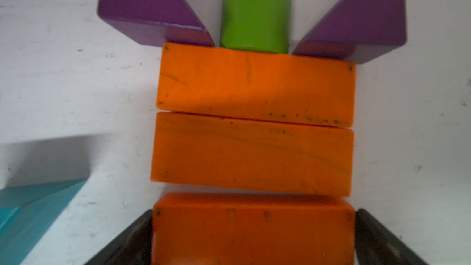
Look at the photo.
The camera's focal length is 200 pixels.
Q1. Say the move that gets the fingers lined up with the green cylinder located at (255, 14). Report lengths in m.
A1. left 0.001, up 0.084

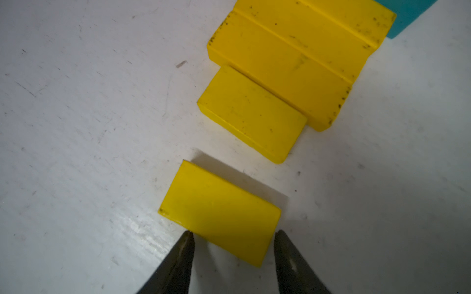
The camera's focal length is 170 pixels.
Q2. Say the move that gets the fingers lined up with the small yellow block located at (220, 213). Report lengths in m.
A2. left 0.008, up 0.017

